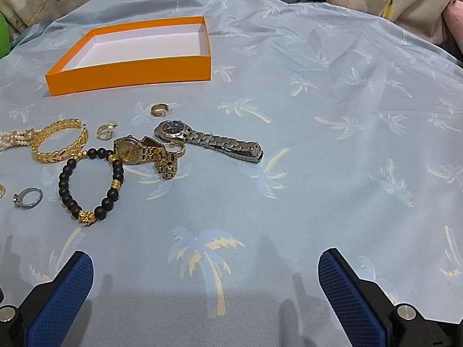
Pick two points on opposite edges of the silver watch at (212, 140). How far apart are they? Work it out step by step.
Physical size ≈ 9.2 cm
Edge pixels: (157, 126), (263, 154)
Size in pixels = √((263 - 157)² + (154 - 126)²) = 110 px
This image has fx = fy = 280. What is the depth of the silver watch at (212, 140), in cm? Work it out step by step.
Distance from the camera = focal length · physical size / size in pixels = 280 · 9.2 / 110 = 23.4 cm
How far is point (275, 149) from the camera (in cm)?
22.1
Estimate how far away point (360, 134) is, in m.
0.233
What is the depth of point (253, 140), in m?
0.231
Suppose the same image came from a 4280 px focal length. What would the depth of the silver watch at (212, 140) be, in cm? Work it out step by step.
Distance from the camera = focal length · physical size / size in pixels = 4280 · 9.2 / 110 = 358.0 cm
